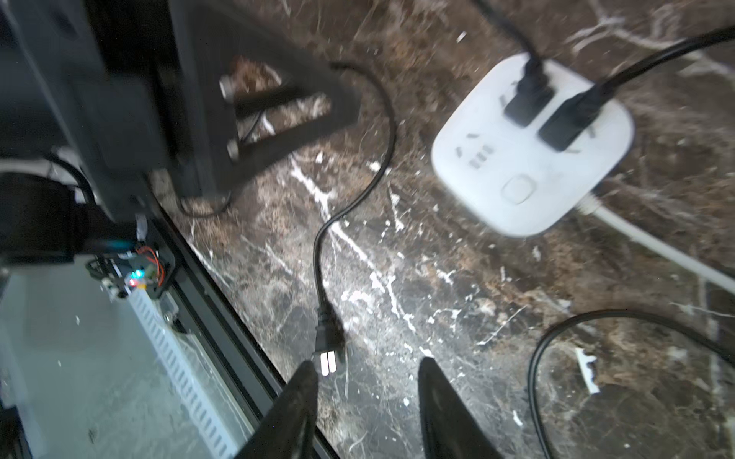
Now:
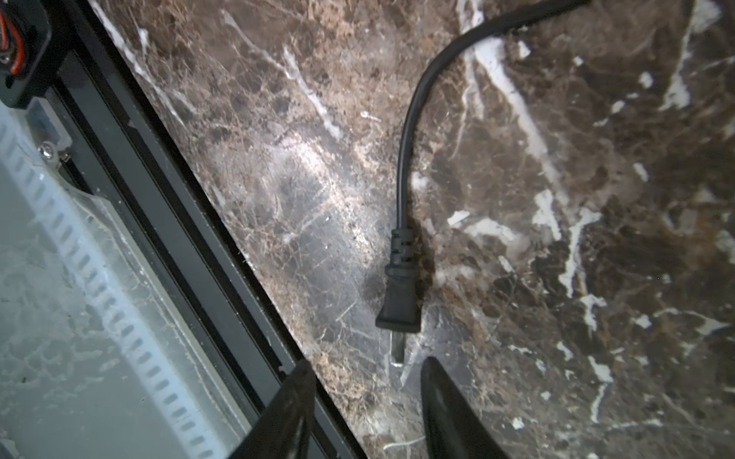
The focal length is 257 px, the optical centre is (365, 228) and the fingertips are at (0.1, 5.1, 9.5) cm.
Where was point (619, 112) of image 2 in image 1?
[384, 236]
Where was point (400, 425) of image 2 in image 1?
[353, 428]
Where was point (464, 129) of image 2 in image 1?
[336, 257]
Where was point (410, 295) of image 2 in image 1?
[326, 337]
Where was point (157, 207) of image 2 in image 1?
[218, 331]
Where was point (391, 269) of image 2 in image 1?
[318, 327]
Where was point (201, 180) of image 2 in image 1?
[237, 310]
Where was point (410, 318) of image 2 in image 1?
[325, 346]
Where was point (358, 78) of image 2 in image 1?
[294, 248]
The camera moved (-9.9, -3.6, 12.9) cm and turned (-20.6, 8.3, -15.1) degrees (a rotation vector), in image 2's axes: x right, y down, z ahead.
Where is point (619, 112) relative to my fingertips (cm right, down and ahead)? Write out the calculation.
Same point in image 1: (384, 236)
Lens distortion: small
Corrected for the turn = (384, 236) rotated by (20.6, -8.3, 15.1) degrees = (357, 141)
Shift in x = 357 - 619 = -262 px
Pixels from centre = 357 - 365 = -8 px
Depth = (focal length × move right - pixels from centre × move ahead) / shift = (257 × (-9.9) - (-8) × 12.9) / (-262) = (-2544.3 - (-103.2)) / (-262) = -2441.1 / (-262) = 9.3 cm
Right of the camera ≈ 9.2 cm
Down from the camera ≈ -3.9 cm
From the fingertips = (right, down, depth) - fingertips = (9.2, -3.9, 9.3) - (0.1, 5.1, 9.5) = (9.1, -9.0, -0.2) cm
Between the fingers? no
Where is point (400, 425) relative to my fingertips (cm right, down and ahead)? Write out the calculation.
Same point in image 1: (353, 428)
Lens distortion: small
Corrected for the turn = (353, 428) rotated by (20.6, -8.3, 15.1) degrees = (287, 300)
Shift in y = 300 - 425 = -125 px
Pixels from centre = 300 - 228 = 72 px
Depth = (focal length × move down - pixels from centre × move ahead) / shift = (257 × (-3.6) - 72 × 12.9) / (-125) = (-925.2 - 928.8) / (-125) = -1854 / (-125) = 14.8 cm
Right of the camera ≈ 2.0 cm
Down from the camera ≈ 10.6 cm
From the fingertips = (right, down, depth) - fingertips = (2.0, 10.6, 14.8) - (0.1, 5.1, 9.5) = (1.9, 5.5, 5.3) cm
Between the fingers? no
